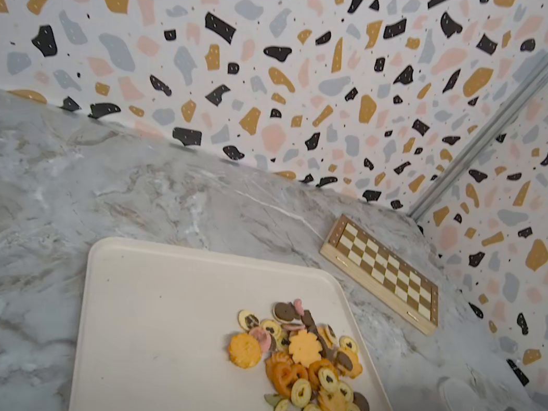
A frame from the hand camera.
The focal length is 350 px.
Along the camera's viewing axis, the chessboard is 63.6 cm out.
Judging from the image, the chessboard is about 24.1 cm long.
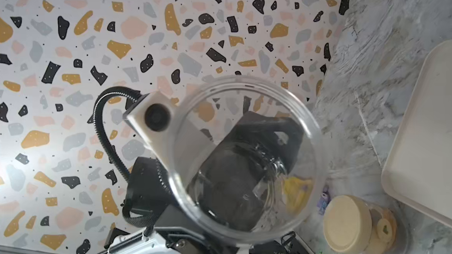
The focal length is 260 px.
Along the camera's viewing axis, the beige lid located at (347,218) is 38.7 cm out.
